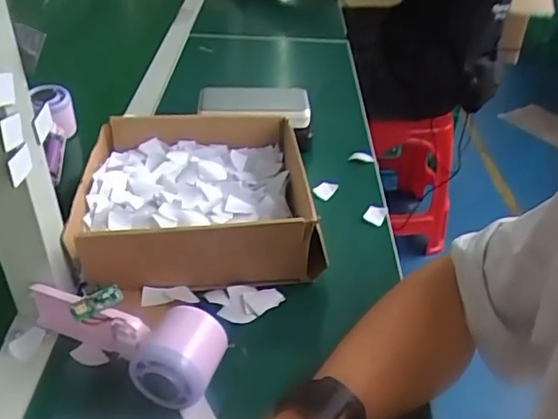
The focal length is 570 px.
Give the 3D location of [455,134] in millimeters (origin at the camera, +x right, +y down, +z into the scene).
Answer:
(518, -220, 1660)

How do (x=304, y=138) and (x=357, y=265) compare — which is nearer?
(x=357, y=265)

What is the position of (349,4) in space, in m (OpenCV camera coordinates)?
(0.203, -0.585, 1.619)

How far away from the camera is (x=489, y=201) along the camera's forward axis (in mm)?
1884

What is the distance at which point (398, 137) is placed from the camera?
1.464 m

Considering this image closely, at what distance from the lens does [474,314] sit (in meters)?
0.415

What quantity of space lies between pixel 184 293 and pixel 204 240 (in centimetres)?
5.8

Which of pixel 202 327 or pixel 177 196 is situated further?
pixel 177 196

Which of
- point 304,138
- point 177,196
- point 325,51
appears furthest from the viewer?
point 325,51

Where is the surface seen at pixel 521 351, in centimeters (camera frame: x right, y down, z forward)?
(16.5, 9.7, 38.7)

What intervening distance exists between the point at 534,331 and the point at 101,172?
0.408 metres

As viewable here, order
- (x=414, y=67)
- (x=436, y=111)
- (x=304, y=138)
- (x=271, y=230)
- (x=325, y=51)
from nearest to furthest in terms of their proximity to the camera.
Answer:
(x=271, y=230), (x=304, y=138), (x=325, y=51), (x=414, y=67), (x=436, y=111)

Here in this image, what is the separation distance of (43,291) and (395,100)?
40.08 inches

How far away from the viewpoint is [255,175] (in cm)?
63.3

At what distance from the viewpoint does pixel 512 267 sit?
37.9 centimetres

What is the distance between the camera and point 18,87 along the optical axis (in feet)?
1.267

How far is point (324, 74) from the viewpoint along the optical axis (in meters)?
1.070

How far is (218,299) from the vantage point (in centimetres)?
49.8

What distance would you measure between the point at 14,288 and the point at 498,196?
1.715 m

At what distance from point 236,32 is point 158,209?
612 mm

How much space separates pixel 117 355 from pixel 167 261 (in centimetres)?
8.8

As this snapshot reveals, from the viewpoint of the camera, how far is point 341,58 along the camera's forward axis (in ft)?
3.559

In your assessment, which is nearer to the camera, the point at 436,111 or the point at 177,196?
the point at 177,196
